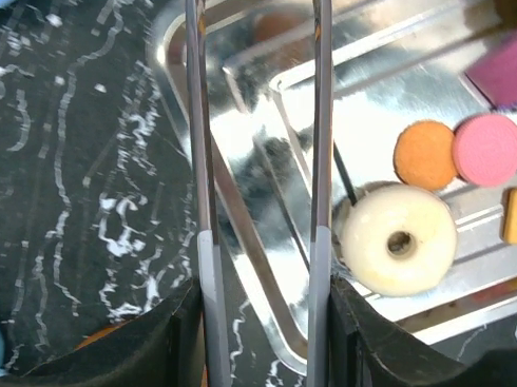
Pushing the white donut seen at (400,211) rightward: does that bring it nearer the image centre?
no
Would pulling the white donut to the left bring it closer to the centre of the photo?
yes
